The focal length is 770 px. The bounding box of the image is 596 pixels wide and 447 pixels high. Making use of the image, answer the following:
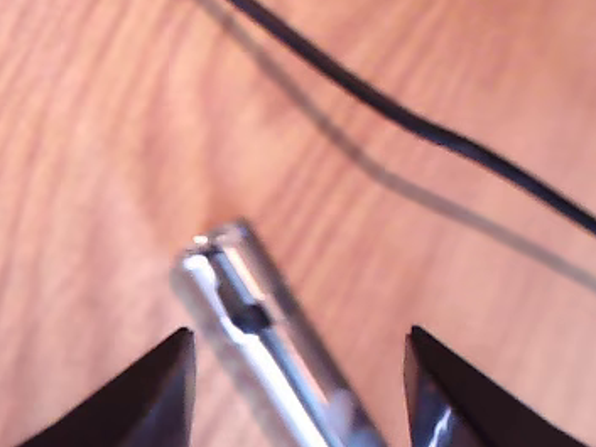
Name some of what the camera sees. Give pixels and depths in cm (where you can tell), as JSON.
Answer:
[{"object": "metallic laser pointer", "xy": [303, 407], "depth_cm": 14.7}, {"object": "black cable", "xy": [411, 118]}]

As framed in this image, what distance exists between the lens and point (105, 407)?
102 millimetres

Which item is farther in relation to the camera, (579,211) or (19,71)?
(579,211)

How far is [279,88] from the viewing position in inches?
6.70

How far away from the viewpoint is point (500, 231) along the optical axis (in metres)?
0.197

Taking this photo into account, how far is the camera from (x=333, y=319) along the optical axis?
169 mm

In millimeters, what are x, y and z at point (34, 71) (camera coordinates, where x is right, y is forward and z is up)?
(-50, 144, 29)

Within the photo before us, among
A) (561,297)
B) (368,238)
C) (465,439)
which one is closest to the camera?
(465,439)

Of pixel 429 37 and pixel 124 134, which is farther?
pixel 429 37

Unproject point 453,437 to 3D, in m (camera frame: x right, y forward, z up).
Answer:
(0.021, 0.106, -0.029)

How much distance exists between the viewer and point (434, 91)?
193mm

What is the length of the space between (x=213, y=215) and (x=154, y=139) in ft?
0.065

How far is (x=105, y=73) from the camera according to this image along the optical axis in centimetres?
15.1

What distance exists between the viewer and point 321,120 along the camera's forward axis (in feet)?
0.573

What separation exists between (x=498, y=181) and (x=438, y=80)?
3.1cm

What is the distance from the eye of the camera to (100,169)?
0.485ft

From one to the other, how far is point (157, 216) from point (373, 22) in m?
0.075
